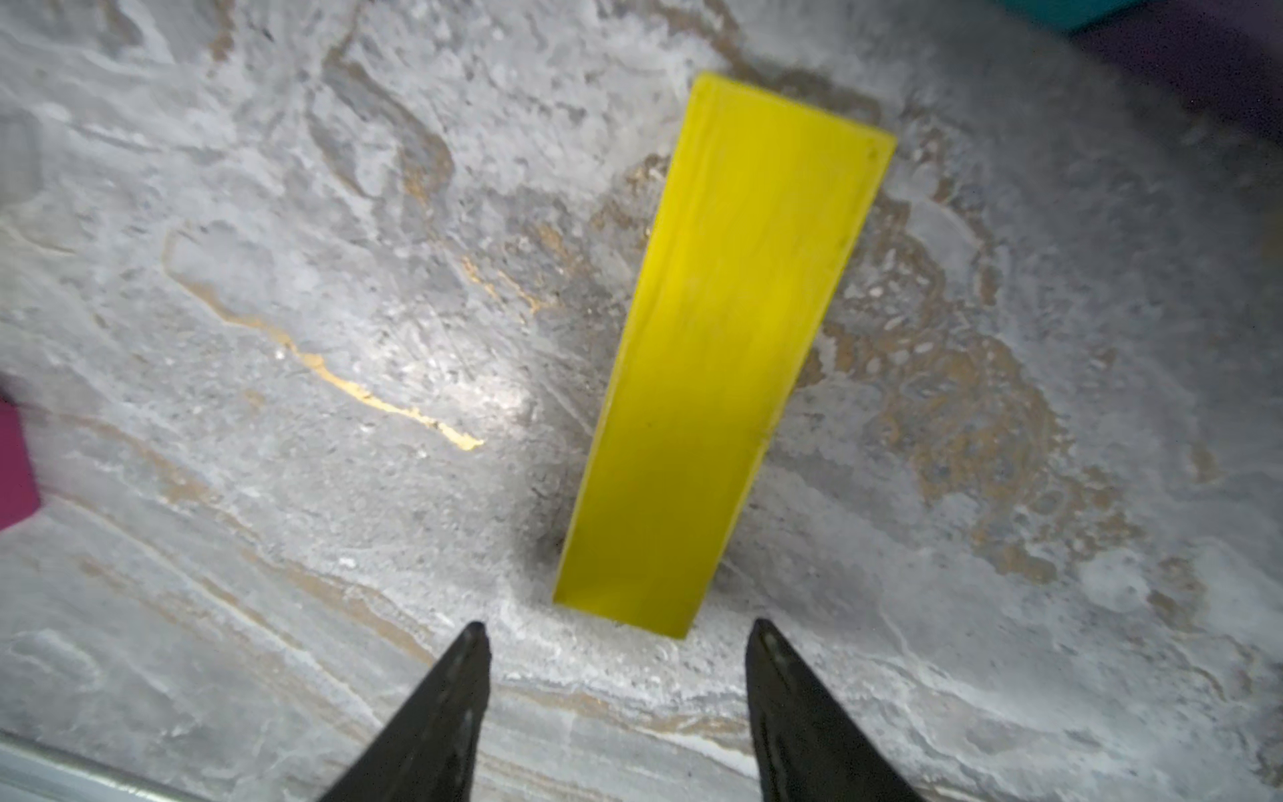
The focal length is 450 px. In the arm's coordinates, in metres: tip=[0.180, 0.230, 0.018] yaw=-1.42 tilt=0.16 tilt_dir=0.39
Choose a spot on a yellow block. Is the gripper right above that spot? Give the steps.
Yellow block: at (777, 171)
Going straight down, the gripper lands at: (628, 600)
Gap right in the picture: about 0.021 m
Gap up in the picture: about 0.086 m
Picture right, in the arm's axes = (cos(yaw), sin(yaw)) = (cos(-1.42), sin(-1.42)) = (0.150, -0.989)
Picture up, in the arm's axes = (-sin(yaw), cos(yaw)) = (0.989, 0.150)
Move = gap right * picture right + gap up * picture up = 0.021 * (0.150, -0.989) + 0.086 * (0.989, 0.150) = (0.088, -0.008) m
Goal = tip + move = (0.180, 0.230) + (0.088, -0.008) = (0.268, 0.222) m
Length of the move = sqrt(0.088^2 + (-0.008)^2) = 0.088 m
Lined up (within 0.02 m)? 0.088 >= 0.02, so no
